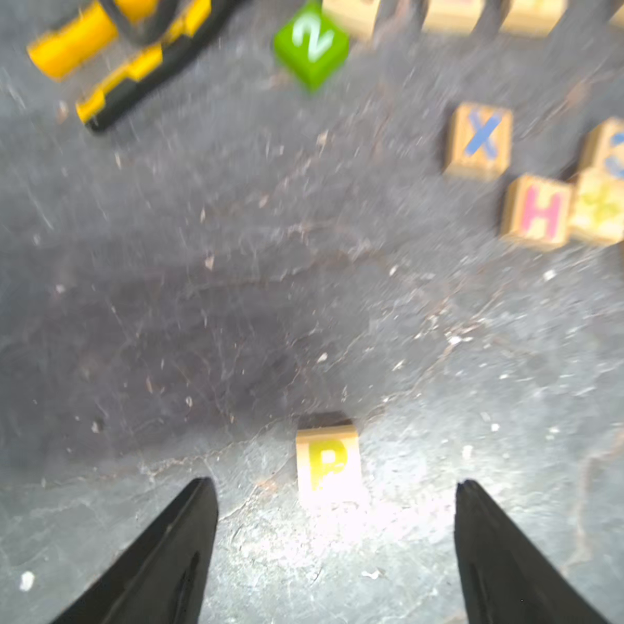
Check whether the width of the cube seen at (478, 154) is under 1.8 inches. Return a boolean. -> true
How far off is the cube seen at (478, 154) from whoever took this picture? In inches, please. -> 7.2
